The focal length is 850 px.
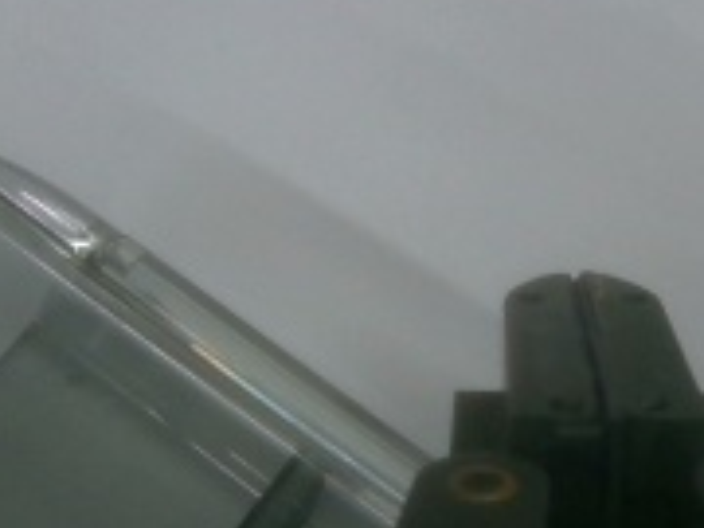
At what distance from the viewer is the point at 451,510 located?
68 millimetres

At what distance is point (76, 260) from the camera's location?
6.55 inches

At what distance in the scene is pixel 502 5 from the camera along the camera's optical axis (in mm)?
173

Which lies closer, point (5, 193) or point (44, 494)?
point (44, 494)

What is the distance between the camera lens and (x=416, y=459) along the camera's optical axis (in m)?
0.142

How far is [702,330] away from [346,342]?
0.064m

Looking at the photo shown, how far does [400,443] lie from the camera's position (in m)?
0.144

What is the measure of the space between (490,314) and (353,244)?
29 mm

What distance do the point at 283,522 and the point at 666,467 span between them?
0.076 m

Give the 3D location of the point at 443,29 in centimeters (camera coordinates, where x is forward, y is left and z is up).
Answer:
(17.3, -1.9, 4.8)

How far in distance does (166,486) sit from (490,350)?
0.059 meters

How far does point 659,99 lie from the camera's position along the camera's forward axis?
16.1 centimetres

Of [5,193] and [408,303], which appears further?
[5,193]

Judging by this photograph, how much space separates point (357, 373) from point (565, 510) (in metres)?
0.076

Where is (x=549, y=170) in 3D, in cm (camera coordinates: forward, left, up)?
(15.9, -3.8, 1.8)

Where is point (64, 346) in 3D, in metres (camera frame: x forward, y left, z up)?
(0.161, 0.050, -0.015)

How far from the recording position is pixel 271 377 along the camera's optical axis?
0.152 metres

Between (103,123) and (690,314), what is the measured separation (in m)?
0.118

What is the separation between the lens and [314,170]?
0.166 m

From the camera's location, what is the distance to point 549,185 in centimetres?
15.8

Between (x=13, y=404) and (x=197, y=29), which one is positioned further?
(x=197, y=29)
